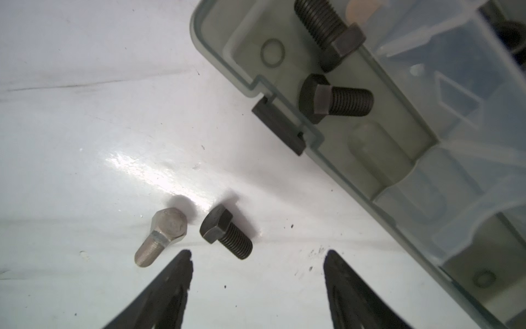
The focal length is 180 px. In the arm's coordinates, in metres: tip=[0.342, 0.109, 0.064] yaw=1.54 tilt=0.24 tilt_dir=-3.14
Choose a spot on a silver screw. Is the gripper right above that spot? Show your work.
Silver screw: at (168, 220)
Where the gripper would land: (259, 210)
Offset right in the picture: about -0.067 m
Offset up in the picture: about -0.001 m
Picture right, in the arm's axes = (cos(yaw), sin(yaw)) = (cos(1.54), sin(1.54)) = (0.031, 1.000)
Picture up, in the arm's axes = (-sin(yaw), cos(yaw)) = (-1.000, 0.031)
Move = offset right * picture right + offset up * picture up = -0.067 * (0.031, 1.000) + (-0.001) * (-1.000, 0.031) = (-0.001, -0.067) m
Target = tip + move = (0.342, 0.109) + (-0.001, -0.067) = (0.341, 0.042) m
Length of the move = sqrt((-0.001)^2 + (-0.067)^2) = 0.067 m
Lined up (within 0.02 m)? 0.067 >= 0.02, so no
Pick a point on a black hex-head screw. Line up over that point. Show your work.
Black hex-head screw: at (218, 227)
Where the gripper would land: (259, 210)
Offset right in the picture: about -0.027 m
Offset up in the picture: about 0.000 m
Picture right, in the arm's axes = (cos(yaw), sin(yaw)) = (cos(1.54), sin(1.54)) = (0.031, 1.000)
Picture up, in the arm's axes = (-sin(yaw), cos(yaw)) = (-1.000, 0.031)
Move = offset right * picture right + offset up * picture up = -0.027 * (0.031, 1.000) + 0.000 * (-1.000, 0.031) = (-0.001, -0.027) m
Target = tip + move = (0.342, 0.109) + (-0.001, -0.027) = (0.341, 0.082) m
Length of the move = sqrt((-0.001)^2 + (-0.027)^2) = 0.027 m
Lined up already (within 0.02 m)? 0.027 >= 0.02, so no
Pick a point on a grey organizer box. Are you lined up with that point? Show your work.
Grey organizer box: at (428, 160)
Where the gripper would land: (259, 210)
Offset right in the picture: about 0.122 m
Offset up in the picture: about 0.040 m
Picture right, in the arm's axes = (cos(yaw), sin(yaw)) = (cos(1.54), sin(1.54)) = (0.031, 1.000)
Picture up, in the arm's axes = (-sin(yaw), cos(yaw)) = (-1.000, 0.031)
Move = offset right * picture right + offset up * picture up = 0.122 * (0.031, 1.000) + 0.040 * (-1.000, 0.031) = (-0.036, 0.123) m
Target = tip + move = (0.342, 0.109) + (-0.036, 0.123) = (0.306, 0.232) m
Length of the move = sqrt((-0.036)^2 + 0.123^2) = 0.128 m
Lined up (within 0.02 m)? 0.128 >= 0.02, so no
